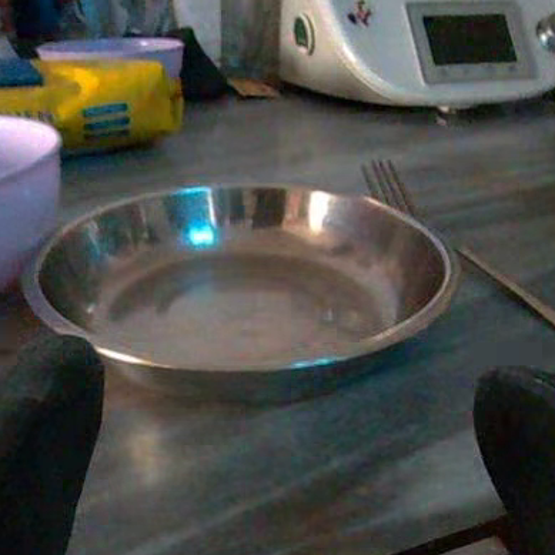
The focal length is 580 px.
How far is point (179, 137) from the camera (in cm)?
47.0
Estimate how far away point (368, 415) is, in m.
0.18
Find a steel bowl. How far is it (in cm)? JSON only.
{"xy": [247, 293], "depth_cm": 24.5}
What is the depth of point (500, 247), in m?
0.28
